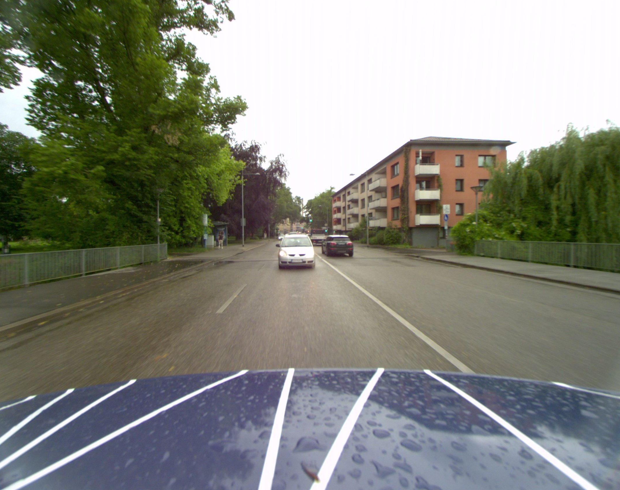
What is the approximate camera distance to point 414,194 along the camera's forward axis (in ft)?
99.2

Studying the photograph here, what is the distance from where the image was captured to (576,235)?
16.6 m

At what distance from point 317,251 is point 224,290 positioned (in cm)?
1727

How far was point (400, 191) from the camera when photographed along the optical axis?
33079 mm

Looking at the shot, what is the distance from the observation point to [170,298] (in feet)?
23.0

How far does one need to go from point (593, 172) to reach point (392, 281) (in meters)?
15.4

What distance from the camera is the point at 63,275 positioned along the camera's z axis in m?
8.45

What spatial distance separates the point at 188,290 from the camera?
818cm

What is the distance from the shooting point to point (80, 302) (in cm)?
622

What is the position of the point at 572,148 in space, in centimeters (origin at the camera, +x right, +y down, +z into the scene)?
(1448, -536, 1556)

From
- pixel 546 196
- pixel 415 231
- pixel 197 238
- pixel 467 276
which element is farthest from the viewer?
pixel 415 231

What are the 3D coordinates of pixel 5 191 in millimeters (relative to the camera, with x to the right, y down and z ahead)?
(-27792, -4823, 22029)

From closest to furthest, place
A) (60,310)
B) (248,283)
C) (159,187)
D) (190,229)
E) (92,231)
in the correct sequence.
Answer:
(60,310) → (248,283) → (92,231) → (159,187) → (190,229)

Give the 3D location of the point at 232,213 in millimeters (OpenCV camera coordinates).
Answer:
(-11215, -4458, 37155)

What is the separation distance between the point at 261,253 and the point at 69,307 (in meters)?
17.0

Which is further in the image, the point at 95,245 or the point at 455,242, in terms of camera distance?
the point at 455,242

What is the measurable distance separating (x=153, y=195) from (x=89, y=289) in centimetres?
869

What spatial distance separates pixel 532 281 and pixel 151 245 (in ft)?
60.9

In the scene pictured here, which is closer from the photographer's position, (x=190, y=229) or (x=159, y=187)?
(x=159, y=187)

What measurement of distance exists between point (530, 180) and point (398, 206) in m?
16.5

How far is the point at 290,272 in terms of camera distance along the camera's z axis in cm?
1157

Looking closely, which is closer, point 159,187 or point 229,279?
point 229,279

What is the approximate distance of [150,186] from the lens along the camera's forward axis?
1449 cm
